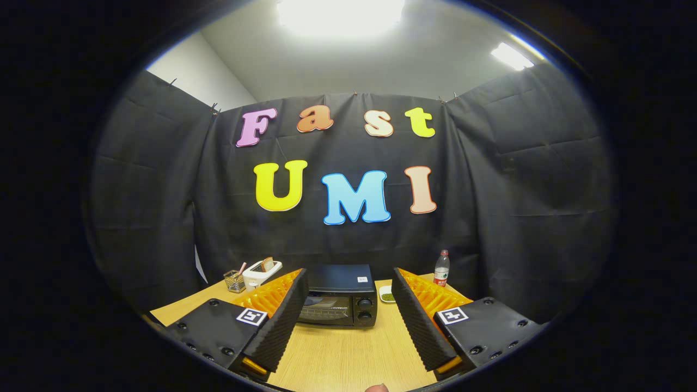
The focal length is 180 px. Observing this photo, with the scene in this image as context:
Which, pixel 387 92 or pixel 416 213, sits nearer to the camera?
pixel 416 213

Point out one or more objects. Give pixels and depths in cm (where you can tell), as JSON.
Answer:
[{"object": "black toaster oven", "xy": [338, 295], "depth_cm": 38.9}, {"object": "wooden table", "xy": [348, 354]}, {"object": "small dish", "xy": [387, 295], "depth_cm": 57.5}]

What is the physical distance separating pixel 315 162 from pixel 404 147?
0.535 meters

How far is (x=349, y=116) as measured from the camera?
100.3 cm

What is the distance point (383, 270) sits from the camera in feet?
2.874

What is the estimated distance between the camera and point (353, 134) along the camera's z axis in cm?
98.2

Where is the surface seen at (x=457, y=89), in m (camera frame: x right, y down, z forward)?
(1.511, -1.840, 1.690)

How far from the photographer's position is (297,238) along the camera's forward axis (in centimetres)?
87.5

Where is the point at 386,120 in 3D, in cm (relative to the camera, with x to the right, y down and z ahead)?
(21.6, -58.2, 101.8)

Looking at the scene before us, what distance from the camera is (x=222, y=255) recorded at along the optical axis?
0.809 meters

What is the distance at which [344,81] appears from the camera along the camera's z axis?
1912 mm

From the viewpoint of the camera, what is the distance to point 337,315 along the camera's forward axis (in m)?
0.387

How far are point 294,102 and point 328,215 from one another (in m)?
0.935

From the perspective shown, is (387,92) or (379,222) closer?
(379,222)

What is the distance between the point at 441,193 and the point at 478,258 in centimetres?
51.1

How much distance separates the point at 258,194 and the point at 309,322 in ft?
2.590

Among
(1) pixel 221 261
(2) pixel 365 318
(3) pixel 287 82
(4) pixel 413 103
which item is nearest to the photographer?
(2) pixel 365 318

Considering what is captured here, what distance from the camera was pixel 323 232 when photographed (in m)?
0.890
